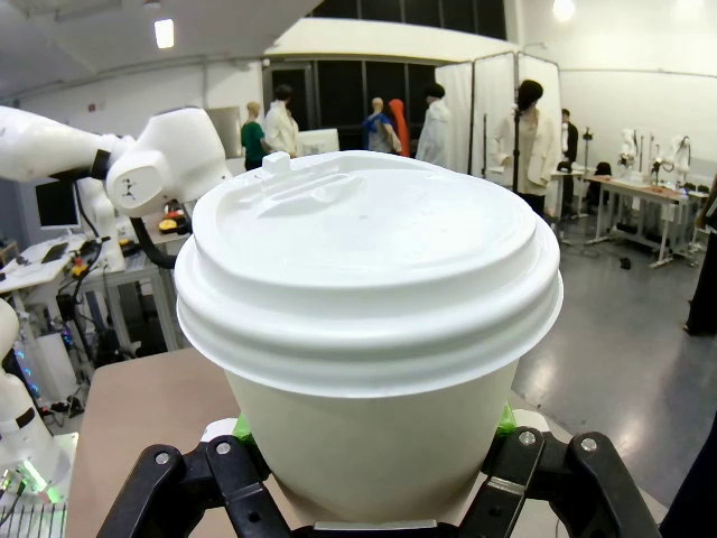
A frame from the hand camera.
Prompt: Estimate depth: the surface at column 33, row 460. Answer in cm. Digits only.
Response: 60

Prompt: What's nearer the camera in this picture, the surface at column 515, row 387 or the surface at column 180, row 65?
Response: surface at column 515, row 387

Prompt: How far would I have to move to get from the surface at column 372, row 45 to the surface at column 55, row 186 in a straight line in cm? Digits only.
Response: 545

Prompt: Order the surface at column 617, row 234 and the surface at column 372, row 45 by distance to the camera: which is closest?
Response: surface at column 617, row 234

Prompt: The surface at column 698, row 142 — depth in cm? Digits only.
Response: 360

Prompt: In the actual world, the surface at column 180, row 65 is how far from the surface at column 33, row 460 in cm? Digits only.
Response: 624

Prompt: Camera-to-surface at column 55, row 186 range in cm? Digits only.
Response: 238

